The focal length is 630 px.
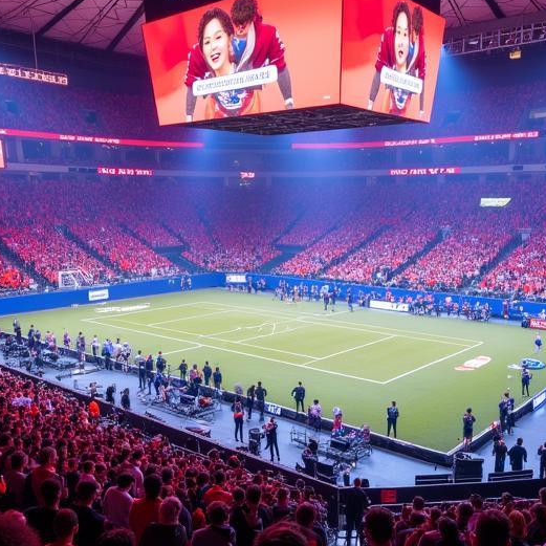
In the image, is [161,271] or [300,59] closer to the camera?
[300,59]

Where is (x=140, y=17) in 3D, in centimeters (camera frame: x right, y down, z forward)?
(-917, -1797, 4771)

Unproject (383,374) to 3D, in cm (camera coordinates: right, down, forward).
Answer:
(489, 452, 2726)

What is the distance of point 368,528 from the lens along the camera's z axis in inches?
183

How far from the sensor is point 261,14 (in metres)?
18.8

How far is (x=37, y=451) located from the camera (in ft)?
37.8

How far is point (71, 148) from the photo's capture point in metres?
63.1

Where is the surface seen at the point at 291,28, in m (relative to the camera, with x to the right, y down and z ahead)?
(0.59, -6.68, 18.13)

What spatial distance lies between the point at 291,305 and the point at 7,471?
3801cm

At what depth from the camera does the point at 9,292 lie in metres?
44.9

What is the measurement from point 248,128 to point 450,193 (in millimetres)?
38503

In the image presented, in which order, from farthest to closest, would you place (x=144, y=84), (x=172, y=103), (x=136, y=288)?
1. (x=144, y=84)
2. (x=136, y=288)
3. (x=172, y=103)

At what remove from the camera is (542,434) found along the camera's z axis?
2003cm

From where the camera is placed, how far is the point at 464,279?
45.3 metres

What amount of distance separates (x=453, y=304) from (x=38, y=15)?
1401 inches

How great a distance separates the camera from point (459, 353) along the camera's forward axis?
100ft

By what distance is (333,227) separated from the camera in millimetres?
62330

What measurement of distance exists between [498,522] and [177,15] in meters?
20.3

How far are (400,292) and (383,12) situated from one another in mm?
29825

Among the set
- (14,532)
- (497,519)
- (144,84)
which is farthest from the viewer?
(144,84)

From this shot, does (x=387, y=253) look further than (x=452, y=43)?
Yes

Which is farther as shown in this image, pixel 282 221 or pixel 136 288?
pixel 282 221

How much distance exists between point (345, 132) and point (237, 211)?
1420 centimetres
